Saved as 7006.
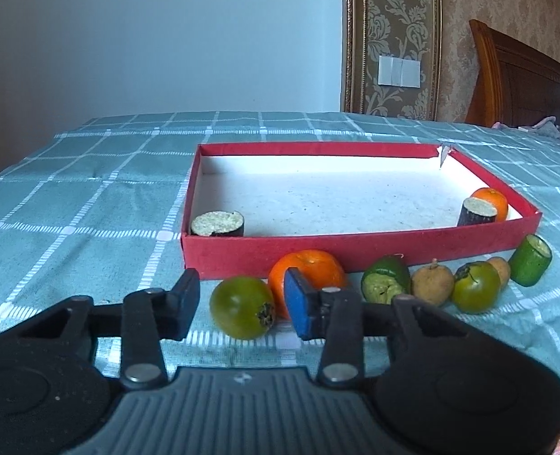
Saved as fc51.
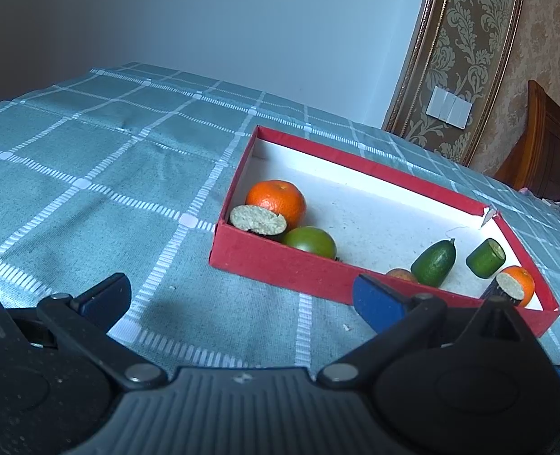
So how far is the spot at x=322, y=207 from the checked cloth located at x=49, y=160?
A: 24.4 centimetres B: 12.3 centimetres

A

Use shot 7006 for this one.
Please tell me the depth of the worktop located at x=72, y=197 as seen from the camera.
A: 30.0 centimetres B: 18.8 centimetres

A

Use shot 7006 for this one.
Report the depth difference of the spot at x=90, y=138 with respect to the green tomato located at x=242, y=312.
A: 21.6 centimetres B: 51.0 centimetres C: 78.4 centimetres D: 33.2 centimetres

D

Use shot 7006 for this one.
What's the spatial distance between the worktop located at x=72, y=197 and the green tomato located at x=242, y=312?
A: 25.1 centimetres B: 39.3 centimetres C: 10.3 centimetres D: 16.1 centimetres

A

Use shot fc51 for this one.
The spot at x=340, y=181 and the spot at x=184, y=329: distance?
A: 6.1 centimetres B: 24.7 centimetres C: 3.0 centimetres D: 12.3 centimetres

B

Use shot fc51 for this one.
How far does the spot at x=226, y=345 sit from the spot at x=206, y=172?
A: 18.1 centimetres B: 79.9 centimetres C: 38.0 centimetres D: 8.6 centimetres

A

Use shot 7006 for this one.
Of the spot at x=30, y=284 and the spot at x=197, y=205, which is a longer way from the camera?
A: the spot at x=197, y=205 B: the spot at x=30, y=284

A

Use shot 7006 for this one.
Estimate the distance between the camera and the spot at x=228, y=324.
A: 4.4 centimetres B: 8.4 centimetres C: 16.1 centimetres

C

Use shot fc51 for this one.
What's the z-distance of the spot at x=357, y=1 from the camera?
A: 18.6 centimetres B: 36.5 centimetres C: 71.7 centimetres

C

